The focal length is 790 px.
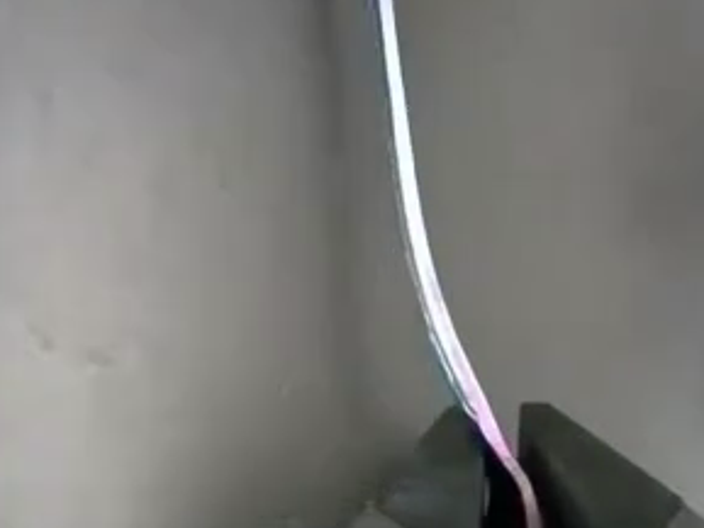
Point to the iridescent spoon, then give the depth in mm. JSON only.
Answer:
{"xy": [420, 271], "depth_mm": 133}

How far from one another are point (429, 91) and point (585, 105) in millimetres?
31

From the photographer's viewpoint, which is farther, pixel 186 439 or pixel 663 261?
pixel 663 261

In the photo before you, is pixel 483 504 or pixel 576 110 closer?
pixel 483 504

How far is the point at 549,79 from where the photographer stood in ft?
0.494

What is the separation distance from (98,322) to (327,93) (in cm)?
5.5

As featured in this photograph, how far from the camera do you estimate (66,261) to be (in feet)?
0.410

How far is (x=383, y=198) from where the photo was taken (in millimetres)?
136

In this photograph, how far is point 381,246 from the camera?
133 mm

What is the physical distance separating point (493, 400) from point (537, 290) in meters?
0.021

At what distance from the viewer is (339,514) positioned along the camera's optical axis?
0.117 m

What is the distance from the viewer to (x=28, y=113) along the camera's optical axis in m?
0.133

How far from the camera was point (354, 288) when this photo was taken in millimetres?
130

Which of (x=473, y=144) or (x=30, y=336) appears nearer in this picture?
(x=30, y=336)

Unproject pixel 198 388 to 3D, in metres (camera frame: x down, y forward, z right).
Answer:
(0.019, 0.121, -0.023)

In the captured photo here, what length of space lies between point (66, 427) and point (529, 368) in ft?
0.237

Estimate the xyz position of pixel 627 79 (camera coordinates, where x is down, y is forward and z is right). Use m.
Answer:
(-0.037, 0.153, 0.054)

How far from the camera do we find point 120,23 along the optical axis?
14.1cm
